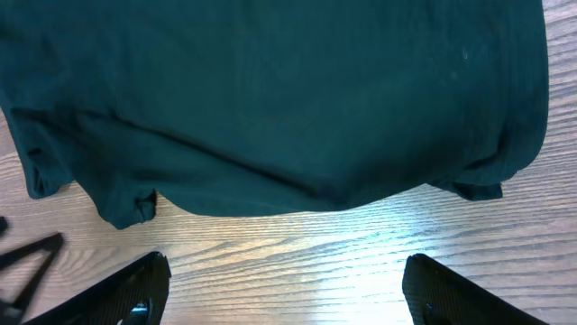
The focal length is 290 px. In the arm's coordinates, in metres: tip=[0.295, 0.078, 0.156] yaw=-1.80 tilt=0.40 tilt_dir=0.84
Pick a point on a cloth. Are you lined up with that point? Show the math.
Cloth: pixel (255, 107)
Where the gripper would land: (355, 161)
Offset right in the image ≈ -0.092 m
Offset up in the image ≈ 0.040 m
Image right, in the arm's axes = (cos(yaw), sin(yaw)) = (cos(-1.80), sin(-1.80)) = (-0.227, -0.974)
Image up, in the arm's axes = (-sin(yaw), cos(yaw)) = (0.974, -0.227)
Move = offset right × image right + offset up × image up = -0.092 × (-0.227, -0.974) + 0.040 × (0.974, -0.227) = (0.060, 0.081) m
Goal = tip + move = (0.295, 0.078) + (0.060, 0.081) = (0.355, 0.159) m
Length of the move = √(0.060² + 0.081²) = 0.101 m
Lined up (within 0.02 m)? 0.101 ≥ 0.02, so no
